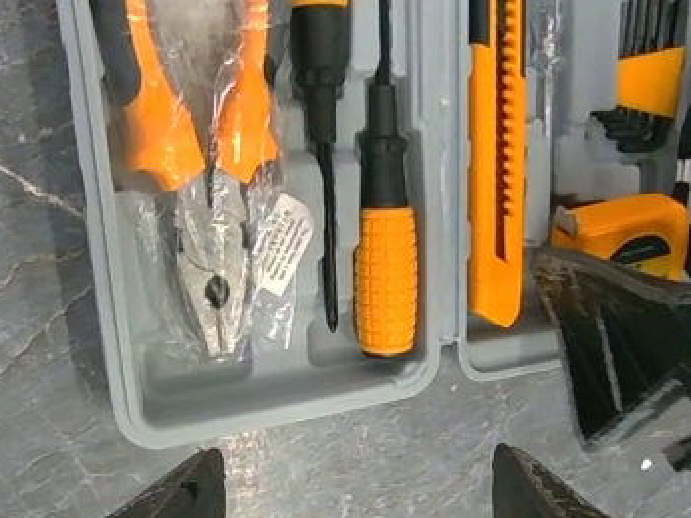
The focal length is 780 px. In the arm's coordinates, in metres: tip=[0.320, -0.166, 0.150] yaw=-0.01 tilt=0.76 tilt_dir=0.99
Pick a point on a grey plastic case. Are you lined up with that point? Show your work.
Grey plastic case: pixel (167, 403)
Spot straight below the gripper: (185, 346)
Error right in the image ≈ -0.007 m
Error up in the image ≈ -0.019 m
Image right, in the arm's axes = (cos(yaw), sin(yaw)) = (cos(-0.01), sin(-0.01)) = (1.000, -0.010)
Image up, in the arm's axes = (-sin(yaw), cos(yaw)) = (0.010, 1.000)
Move = error right * image right + error up * image up = -0.007 * (1.000, -0.010) + (-0.019) * (0.010, 1.000) = (-0.007, -0.019) m
New position = tip + move = (0.320, -0.166) + (-0.007, -0.019) = (0.313, -0.185) m
Length of the move = sqrt((-0.007)^2 + (-0.019)^2) = 0.02025 m
Lined up (within 0.02 m)? 0.02025 >= 0.02, so no
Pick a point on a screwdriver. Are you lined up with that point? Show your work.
Screwdriver: pixel (322, 58)
Spot straight below the gripper: (185, 346)
Error right in the image ≈ 0.047 m
Error up in the image ≈ 0.091 m
Image right, in the arm's axes = (cos(yaw), sin(yaw)) = (cos(-0.01), sin(-0.01)) = (1.000, -0.010)
Image up, in the arm's axes = (-sin(yaw), cos(yaw)) = (0.010, 1.000)
Move = error right * image right + error up * image up = 0.047 * (1.000, -0.010) + 0.091 * (0.010, 1.000) = (0.048, 0.091) m
New position = tip + move = (0.320, -0.166) + (0.048, 0.091) = (0.368, -0.075) m
Length of the move = sqrt(0.048^2 + 0.091^2) = 0.103 m
Lined up (within 0.02 m)? 0.103 >= 0.02, so no
